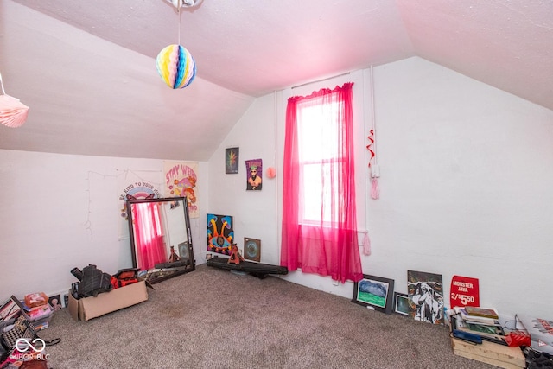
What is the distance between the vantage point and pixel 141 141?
2.92 m

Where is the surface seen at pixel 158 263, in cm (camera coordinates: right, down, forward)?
(-148, 99, 312)

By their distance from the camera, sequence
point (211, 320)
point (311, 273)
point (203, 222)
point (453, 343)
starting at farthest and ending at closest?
1. point (203, 222)
2. point (311, 273)
3. point (211, 320)
4. point (453, 343)

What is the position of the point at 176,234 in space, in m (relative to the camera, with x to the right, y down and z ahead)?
(-1.35, 0.68, 3.36)

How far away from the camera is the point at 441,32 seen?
5.12ft

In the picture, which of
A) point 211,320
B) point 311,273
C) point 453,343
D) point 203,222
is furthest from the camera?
point 203,222

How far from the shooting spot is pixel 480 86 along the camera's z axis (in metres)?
1.99

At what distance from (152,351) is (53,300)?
4.71 ft

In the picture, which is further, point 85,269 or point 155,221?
point 155,221

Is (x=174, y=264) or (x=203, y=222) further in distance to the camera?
(x=203, y=222)

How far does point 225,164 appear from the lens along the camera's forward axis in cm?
368

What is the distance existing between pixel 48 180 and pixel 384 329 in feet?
11.1

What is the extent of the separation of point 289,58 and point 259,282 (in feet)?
8.09

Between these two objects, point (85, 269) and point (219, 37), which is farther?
point (85, 269)

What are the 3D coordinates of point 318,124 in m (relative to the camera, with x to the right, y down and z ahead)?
(0.47, -0.67, 2.79)

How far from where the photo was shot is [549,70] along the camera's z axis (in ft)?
4.37

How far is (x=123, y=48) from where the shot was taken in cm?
199

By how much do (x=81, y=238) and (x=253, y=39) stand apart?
8.67ft

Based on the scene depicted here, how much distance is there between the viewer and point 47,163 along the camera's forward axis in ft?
8.00

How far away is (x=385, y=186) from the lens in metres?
2.42

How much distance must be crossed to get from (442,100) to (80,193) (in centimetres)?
365

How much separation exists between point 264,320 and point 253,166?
186cm

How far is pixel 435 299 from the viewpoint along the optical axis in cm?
214
